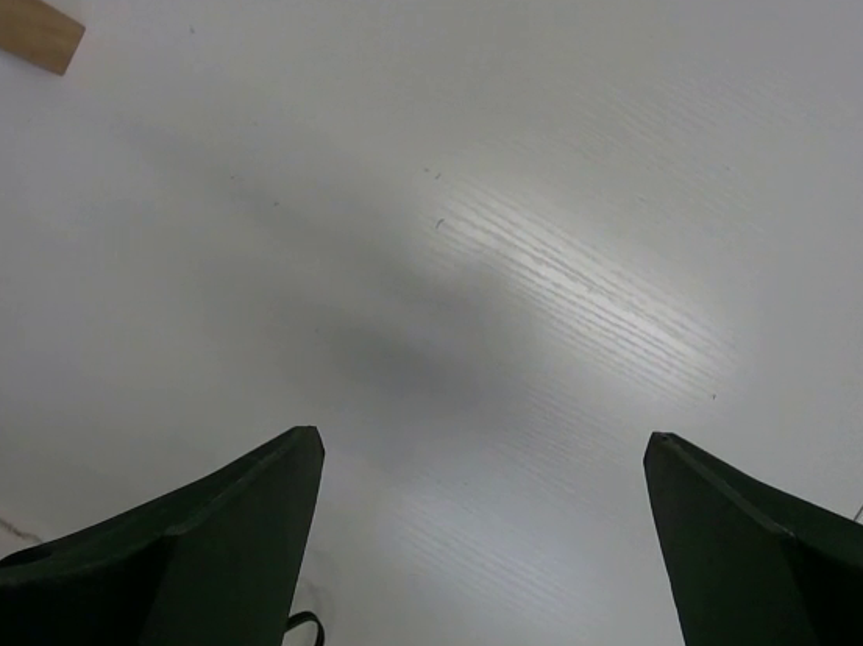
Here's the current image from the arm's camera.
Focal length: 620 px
What distance along the pointing axis separates the jaws from the wood block @ (19,24)? (in inches)
9.2 in
Relative to where the hand is now, is the wood block @ (19,24) left or right?
Left
